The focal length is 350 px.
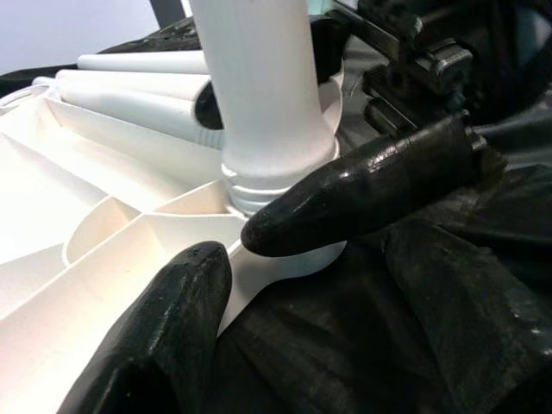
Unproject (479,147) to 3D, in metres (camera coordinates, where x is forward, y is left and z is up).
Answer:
(0.086, -0.050, 0.015)

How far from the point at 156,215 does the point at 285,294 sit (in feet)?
0.18

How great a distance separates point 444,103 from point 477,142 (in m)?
0.03

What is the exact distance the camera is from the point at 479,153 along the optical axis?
0.09m

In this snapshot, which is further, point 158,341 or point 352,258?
point 352,258

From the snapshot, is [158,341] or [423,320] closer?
[158,341]

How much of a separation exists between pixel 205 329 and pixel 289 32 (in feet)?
0.25

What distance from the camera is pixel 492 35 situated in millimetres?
101

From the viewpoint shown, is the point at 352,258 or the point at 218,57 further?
the point at 352,258

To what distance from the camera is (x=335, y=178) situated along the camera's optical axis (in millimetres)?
89

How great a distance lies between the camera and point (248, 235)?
98 mm

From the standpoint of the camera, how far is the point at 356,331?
115 mm

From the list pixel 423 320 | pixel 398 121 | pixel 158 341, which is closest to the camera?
pixel 158 341

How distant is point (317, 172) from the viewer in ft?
0.31

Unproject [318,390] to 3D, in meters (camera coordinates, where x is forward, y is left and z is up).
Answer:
(0.103, -0.012, -0.054)

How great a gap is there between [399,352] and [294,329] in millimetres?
34

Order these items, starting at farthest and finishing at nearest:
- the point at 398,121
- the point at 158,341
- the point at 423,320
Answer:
the point at 398,121 > the point at 423,320 > the point at 158,341

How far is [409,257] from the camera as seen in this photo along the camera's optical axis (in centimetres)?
9.3

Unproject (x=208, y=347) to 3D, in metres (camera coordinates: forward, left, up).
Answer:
(0.080, 0.016, -0.032)

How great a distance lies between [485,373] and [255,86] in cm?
8.3

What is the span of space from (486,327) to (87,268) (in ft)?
0.36

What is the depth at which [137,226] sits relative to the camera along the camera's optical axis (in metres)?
0.12

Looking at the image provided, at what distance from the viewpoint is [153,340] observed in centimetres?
5.9
